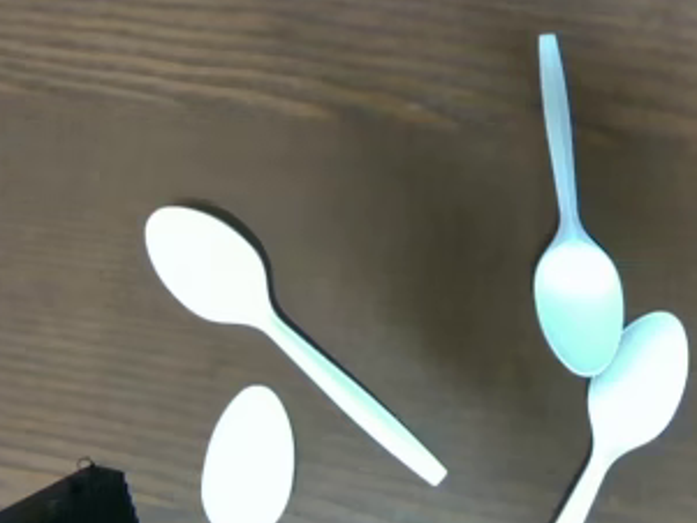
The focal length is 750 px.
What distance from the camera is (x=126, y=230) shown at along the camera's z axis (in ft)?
1.196

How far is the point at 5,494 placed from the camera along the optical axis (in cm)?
34.1

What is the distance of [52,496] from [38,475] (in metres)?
0.276

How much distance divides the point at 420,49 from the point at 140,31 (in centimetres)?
14.1

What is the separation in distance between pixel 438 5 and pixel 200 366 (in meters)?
0.205

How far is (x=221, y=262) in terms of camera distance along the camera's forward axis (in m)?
0.345

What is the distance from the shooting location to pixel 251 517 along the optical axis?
0.317m

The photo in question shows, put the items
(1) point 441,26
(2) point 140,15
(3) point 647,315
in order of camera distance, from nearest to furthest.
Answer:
(3) point 647,315 → (1) point 441,26 → (2) point 140,15

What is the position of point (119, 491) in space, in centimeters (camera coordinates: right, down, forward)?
(-2.8, 2.9, 10.0)

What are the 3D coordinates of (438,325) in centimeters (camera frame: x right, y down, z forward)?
(4.0, 2.8, 32.6)

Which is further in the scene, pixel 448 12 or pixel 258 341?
pixel 448 12

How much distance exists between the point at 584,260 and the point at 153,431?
196 mm

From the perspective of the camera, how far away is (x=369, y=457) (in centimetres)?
31.6

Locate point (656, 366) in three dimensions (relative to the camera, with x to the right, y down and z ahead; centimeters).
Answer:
(12.8, 4.4, 29.8)

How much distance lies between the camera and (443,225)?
13.29 inches

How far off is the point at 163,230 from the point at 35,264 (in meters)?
0.062

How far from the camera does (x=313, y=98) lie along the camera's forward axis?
1.204 ft

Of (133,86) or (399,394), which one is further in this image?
(133,86)

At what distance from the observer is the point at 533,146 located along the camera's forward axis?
340 millimetres

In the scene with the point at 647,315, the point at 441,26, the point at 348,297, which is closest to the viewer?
the point at 647,315

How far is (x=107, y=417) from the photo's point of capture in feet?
1.121

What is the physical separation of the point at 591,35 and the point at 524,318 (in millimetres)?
145

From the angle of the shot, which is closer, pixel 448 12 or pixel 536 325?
pixel 536 325
